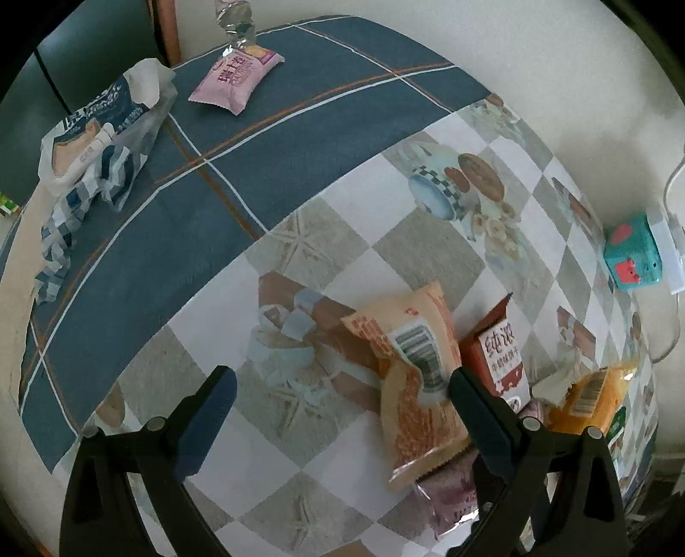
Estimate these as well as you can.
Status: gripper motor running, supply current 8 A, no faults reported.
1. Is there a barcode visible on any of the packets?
Yes, there is.
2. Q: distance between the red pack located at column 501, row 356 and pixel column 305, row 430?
~12 centimeters
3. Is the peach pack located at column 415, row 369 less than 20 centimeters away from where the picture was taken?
yes
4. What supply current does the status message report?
8 A
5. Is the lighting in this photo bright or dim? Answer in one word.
Dim
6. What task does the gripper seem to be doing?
It seems to be reaching to pick up a snack packet from the table.
